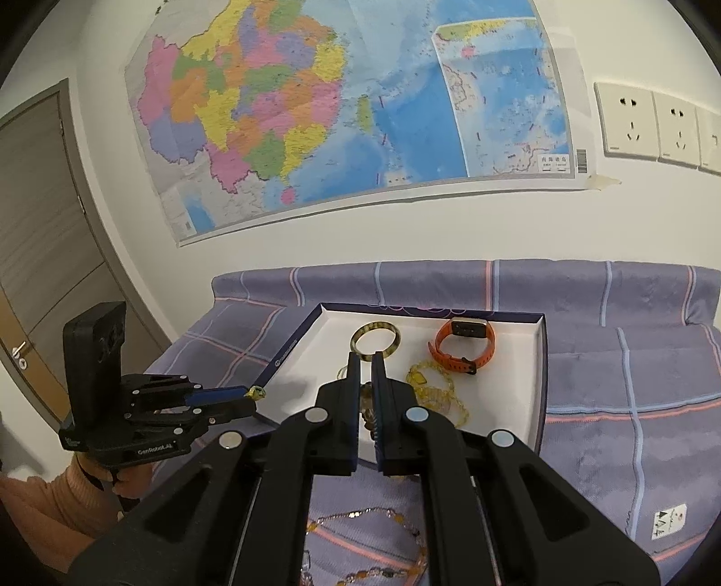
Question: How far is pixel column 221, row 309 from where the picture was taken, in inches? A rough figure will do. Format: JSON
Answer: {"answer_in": 22}

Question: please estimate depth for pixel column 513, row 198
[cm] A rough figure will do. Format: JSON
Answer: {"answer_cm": 28}

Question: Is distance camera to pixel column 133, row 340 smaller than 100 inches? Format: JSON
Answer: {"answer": true}

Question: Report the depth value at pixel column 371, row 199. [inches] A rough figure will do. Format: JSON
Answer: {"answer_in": 15}

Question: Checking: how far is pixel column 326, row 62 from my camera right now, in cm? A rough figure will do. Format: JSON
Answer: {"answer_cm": 26}

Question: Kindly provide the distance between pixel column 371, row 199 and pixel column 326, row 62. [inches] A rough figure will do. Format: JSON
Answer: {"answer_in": 8}

